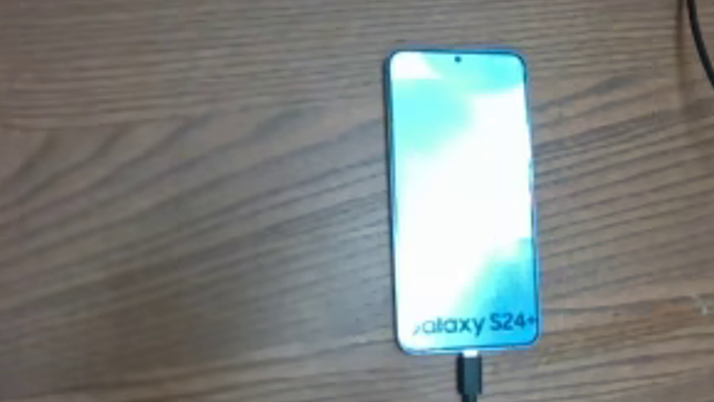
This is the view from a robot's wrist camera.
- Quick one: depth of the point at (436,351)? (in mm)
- ~411 mm
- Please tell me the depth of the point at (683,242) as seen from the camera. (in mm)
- ~435 mm
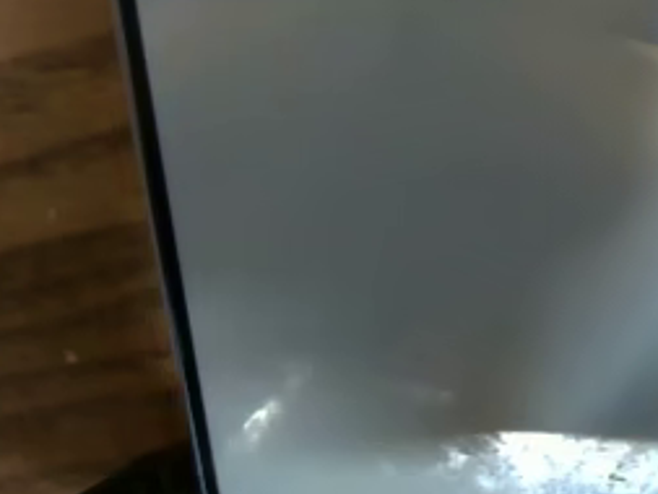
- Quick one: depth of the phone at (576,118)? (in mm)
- ~66 mm
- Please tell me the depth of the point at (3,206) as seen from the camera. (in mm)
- ~93 mm
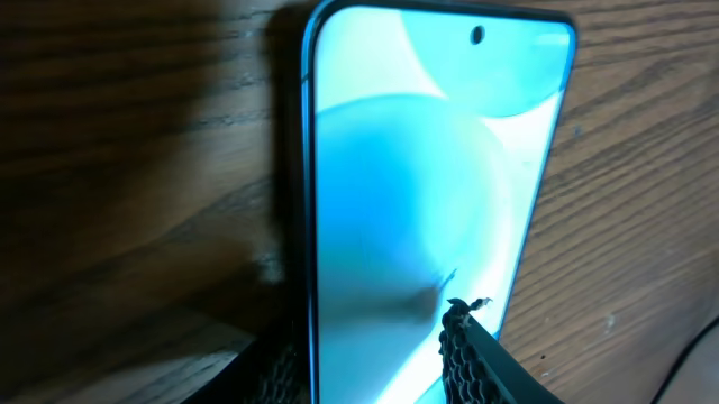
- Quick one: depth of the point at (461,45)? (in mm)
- ~74 mm
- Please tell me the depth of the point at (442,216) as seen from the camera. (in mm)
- ~91 mm
